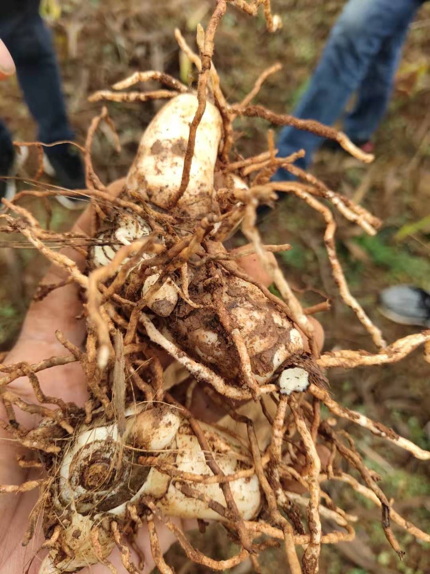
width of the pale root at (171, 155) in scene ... 31 mm.
